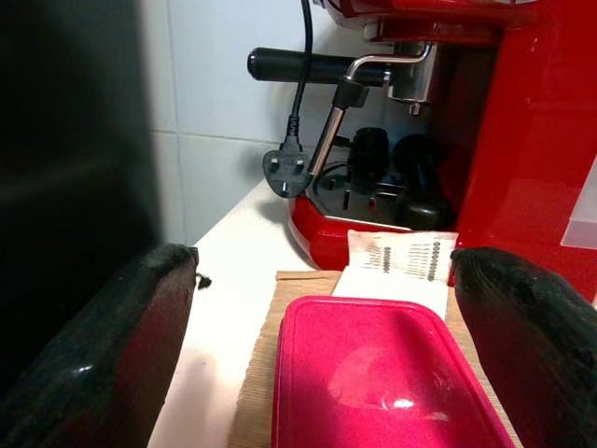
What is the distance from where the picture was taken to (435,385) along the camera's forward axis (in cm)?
11.0

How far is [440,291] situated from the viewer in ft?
0.784

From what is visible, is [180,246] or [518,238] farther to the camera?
[518,238]

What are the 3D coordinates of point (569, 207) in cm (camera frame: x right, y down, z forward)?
(15.8, -0.8, 21.8)

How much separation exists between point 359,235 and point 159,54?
34.8 cm

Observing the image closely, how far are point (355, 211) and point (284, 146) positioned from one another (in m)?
0.077

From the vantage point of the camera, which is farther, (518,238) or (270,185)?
(270,185)

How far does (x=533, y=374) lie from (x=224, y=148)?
1.478 feet

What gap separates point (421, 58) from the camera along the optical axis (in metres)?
0.245

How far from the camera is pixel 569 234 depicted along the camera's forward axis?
22.4cm

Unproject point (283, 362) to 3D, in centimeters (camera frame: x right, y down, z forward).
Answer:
(-0.5, 4.4, 11.9)

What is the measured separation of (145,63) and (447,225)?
1.263 feet

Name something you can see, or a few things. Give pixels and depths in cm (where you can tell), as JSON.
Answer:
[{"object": "pink lidded container", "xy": [373, 373], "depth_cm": 11.4}, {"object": "red espresso machine", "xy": [448, 120]}]

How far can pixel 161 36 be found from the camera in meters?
0.438

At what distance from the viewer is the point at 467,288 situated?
0.308 ft

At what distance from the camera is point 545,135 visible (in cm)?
20.8

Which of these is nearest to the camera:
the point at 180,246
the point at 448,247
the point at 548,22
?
the point at 180,246

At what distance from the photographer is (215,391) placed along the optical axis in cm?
17.9
